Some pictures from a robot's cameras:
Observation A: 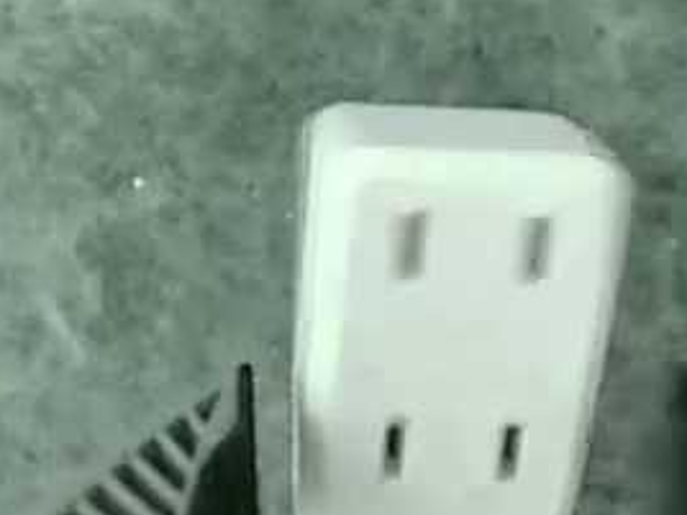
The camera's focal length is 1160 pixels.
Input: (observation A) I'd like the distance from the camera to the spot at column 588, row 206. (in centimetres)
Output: roughly 10.6 cm
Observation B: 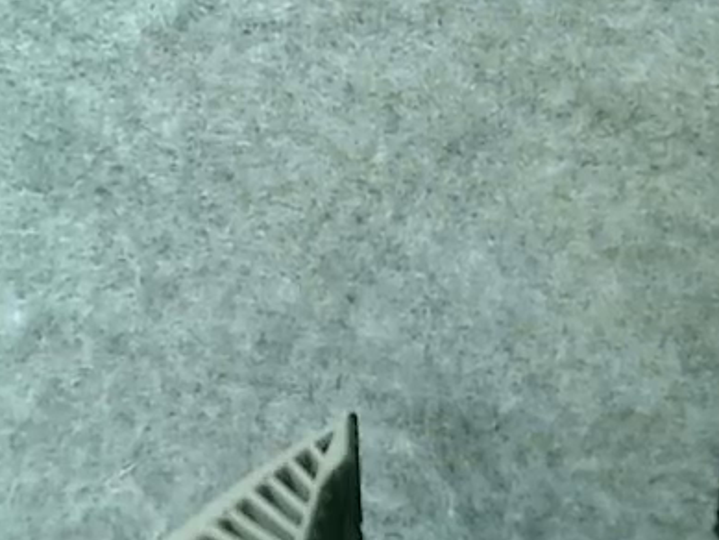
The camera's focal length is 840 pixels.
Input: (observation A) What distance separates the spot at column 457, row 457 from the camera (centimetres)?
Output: roughly 11.6 cm
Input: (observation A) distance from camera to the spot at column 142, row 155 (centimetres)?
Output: roughly 12.0 cm
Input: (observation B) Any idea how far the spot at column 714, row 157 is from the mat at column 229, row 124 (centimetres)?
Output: roughly 10.4 cm
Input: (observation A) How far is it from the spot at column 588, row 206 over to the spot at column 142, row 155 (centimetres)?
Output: roughly 4.6 cm
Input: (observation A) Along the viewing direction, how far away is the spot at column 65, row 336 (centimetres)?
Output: roughly 12.7 cm
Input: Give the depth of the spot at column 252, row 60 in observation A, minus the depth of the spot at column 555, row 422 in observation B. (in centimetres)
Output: -4.6 cm
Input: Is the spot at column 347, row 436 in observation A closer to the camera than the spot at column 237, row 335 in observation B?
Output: yes
